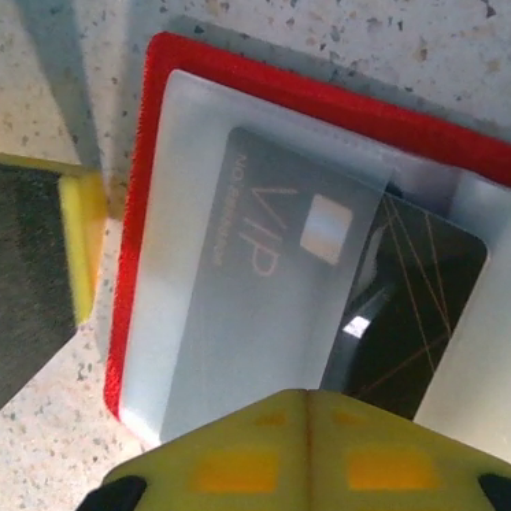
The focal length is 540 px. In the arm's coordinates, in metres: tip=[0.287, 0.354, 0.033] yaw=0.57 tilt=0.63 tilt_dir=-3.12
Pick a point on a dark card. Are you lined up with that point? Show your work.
Dark card: at (417, 303)
Going straight down, the gripper lands at: (346, 388)
Error right in the picture ≈ 0.014 m
Error up in the picture ≈ 0.020 m
Picture right, in the arm's axes = (cos(yaw), sin(yaw)) = (cos(0.57), sin(0.57)) = (0.842, 0.540)
Picture up, in the arm's axes = (-sin(yaw), cos(yaw)) = (-0.540, 0.842)
Move = error right · picture right + error up · picture up = 0.014 · (0.842, 0.540) + 0.020 · (-0.540, 0.842) = (0.001, 0.024) m
Target = tip + move = (0.287, 0.354) + (0.001, 0.024) = (0.288, 0.378) m
Length of the move = √(0.001² + 0.024²) = 0.024 m
Lined up (within 0.02 m)? 0.024 ≥ 0.02, so no
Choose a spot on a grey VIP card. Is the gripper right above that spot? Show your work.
Grey VIP card: at (273, 234)
Going straight down, the gripper lands at: (346, 388)
Error right in the picture ≈ -0.016 m
Error up in the picture ≈ 0.029 m
Picture right, in the arm's axes = (cos(yaw), sin(yaw)) = (cos(0.57), sin(0.57)) = (0.842, 0.540)
Picture up, in the arm's axes = (-sin(yaw), cos(yaw)) = (-0.540, 0.842)
Move = error right · picture right + error up · picture up = -0.016 · (0.842, 0.540) + 0.029 · (-0.540, 0.842) = (-0.029, 0.016) m
Target = tip + move = (0.287, 0.354) + (-0.029, 0.016) = (0.258, 0.370) m
Length of the move = √((-0.029)² + 0.016²) = 0.033 m
Lined up (within 0.02 m)? 0.033 ≥ 0.02, so no
